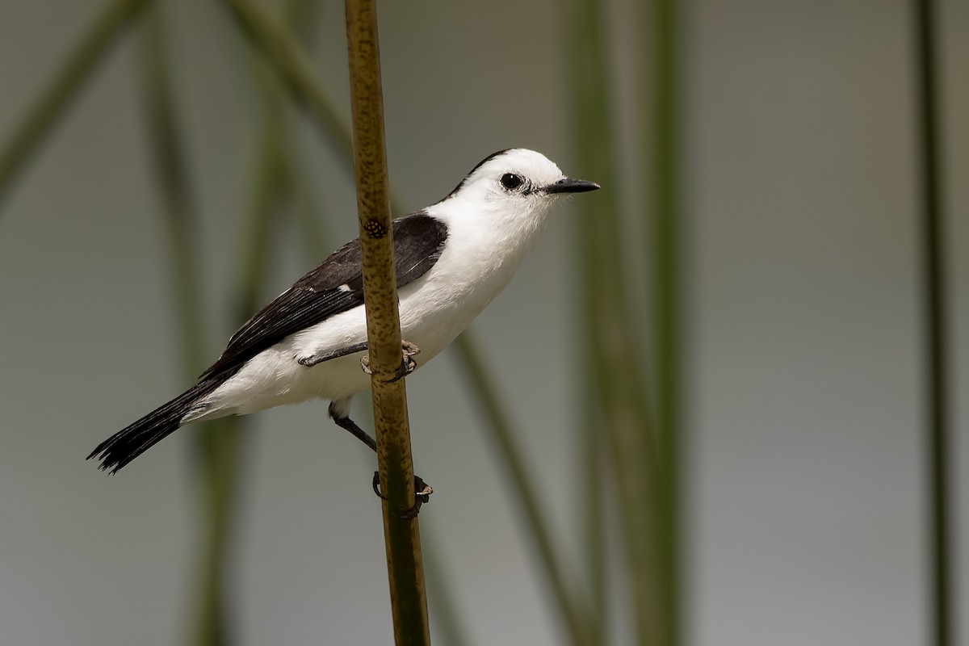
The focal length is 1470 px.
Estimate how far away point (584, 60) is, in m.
0.298
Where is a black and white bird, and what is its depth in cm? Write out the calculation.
Location: (333, 304)
Edge pixels: (103, 466), (576, 179)
Apparent span = √((576 - 103)² + (466 - 179)²) = 553 px
True span ≈ 12.8 cm
Distance = focal length · true span / apparent span = 1470 · 12.8 / 553 = 34.0 cm
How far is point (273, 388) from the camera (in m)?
0.343
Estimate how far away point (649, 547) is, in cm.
27.9
